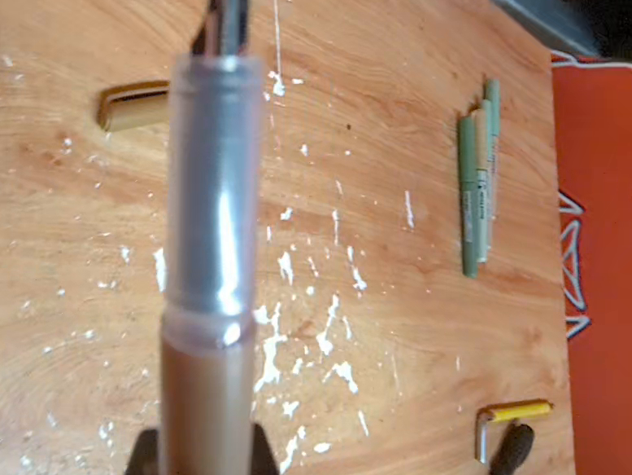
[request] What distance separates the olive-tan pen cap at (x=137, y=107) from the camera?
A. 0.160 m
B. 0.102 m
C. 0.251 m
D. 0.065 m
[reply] C.
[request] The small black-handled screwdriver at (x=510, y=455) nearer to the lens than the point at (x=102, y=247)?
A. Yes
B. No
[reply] B.
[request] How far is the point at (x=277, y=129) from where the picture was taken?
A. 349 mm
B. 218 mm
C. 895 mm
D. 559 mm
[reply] A.
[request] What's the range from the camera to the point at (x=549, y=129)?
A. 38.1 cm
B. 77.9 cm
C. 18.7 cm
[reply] B.
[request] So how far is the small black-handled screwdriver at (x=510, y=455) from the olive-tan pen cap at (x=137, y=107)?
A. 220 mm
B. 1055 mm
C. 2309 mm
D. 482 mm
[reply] D.
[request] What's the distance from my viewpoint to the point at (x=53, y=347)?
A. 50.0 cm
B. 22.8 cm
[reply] B.
